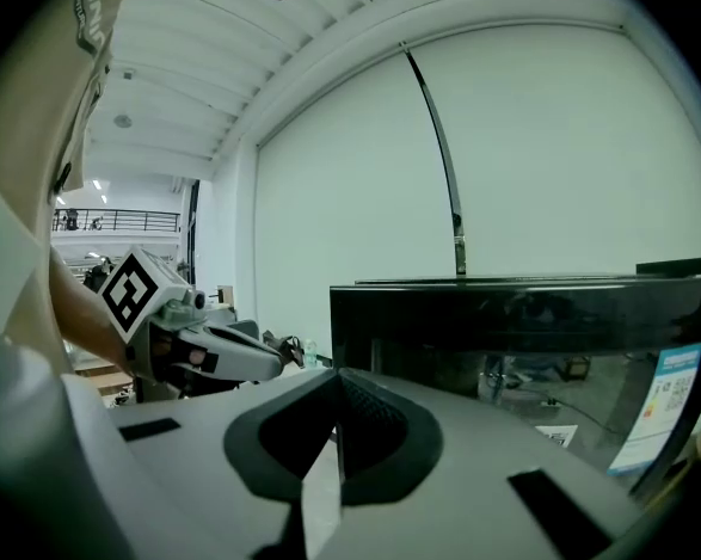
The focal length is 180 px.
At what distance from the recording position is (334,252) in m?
1.066

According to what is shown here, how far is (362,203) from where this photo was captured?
0.942m

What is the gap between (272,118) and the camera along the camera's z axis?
1296mm

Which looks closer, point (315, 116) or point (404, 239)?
point (404, 239)

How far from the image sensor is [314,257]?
1.161 metres

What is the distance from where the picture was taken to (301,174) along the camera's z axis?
3.974ft

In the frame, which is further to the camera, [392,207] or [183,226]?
[183,226]

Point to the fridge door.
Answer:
(530, 327)

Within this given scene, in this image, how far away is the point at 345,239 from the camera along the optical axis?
1015 millimetres

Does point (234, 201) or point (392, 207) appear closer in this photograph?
point (392, 207)

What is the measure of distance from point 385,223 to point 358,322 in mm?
813

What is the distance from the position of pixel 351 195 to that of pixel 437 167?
478 millimetres

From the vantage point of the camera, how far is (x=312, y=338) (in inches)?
47.77

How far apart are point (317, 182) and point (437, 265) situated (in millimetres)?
934

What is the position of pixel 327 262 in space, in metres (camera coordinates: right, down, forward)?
(-0.140, -0.111, 1.100)

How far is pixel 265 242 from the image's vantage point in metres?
1.513

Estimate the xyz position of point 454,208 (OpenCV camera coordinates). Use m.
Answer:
(0.457, -0.312, 0.705)

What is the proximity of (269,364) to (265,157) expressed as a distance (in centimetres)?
206.5
